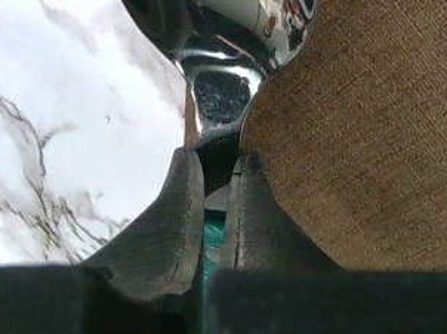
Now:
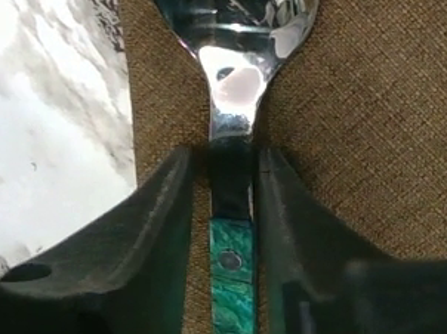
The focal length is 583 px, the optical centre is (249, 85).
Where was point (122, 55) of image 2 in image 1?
hidden
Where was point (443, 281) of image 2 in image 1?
on the gripper
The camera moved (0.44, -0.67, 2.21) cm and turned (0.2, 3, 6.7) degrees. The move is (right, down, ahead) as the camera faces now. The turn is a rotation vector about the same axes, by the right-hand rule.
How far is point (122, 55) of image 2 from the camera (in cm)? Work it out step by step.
Same point in image 1: hidden, so can't triangulate
Estimated depth: about 15.6 cm
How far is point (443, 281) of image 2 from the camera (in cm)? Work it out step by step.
Same point in image 1: it moves with the camera, so can't triangulate
Estimated depth: about 3.3 cm
